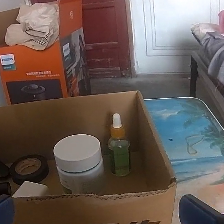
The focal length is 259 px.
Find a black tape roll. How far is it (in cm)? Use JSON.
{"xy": [30, 168], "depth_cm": 40.3}
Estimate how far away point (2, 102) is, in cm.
156.2
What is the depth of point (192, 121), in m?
0.508
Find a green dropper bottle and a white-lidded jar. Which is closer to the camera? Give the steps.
Green dropper bottle: at (118, 152), depth ≈ 36.3 cm
White-lidded jar: at (78, 165), depth ≈ 25.7 cm
Comparison: 25.7 < 36.3
Closer to the camera: white-lidded jar
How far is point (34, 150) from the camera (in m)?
0.431
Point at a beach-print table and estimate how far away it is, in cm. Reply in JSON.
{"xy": [202, 149], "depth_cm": 42.1}
